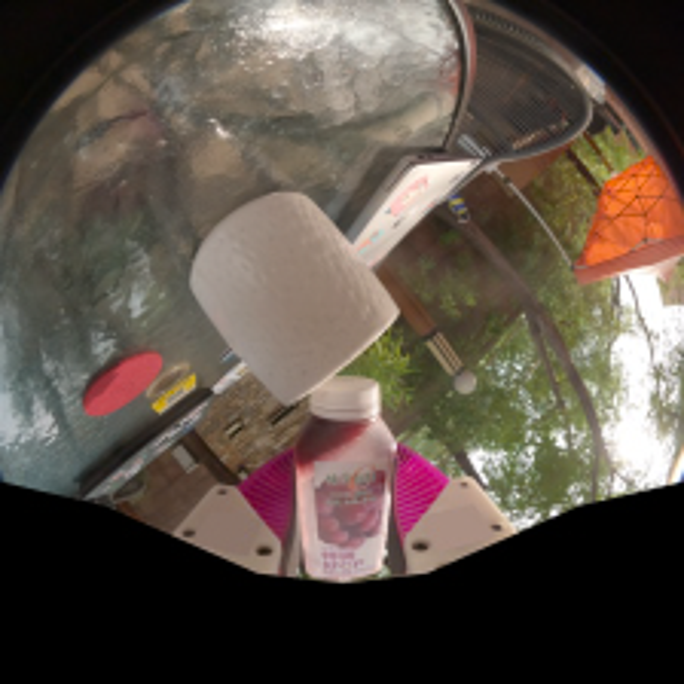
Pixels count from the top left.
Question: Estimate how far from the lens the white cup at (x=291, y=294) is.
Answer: about 0.126 metres

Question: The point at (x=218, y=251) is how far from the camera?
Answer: about 0.123 metres

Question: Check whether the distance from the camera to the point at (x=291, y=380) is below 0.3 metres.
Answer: yes

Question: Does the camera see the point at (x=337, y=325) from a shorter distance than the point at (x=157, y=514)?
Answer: yes

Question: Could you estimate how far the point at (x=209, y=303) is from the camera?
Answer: about 0.139 metres

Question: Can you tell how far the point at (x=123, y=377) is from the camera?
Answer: about 0.156 metres

